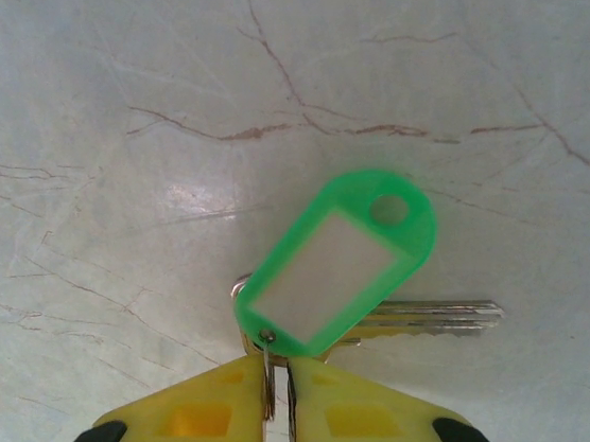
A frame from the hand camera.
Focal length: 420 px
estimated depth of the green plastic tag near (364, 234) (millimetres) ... 72
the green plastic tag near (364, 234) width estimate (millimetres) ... 22
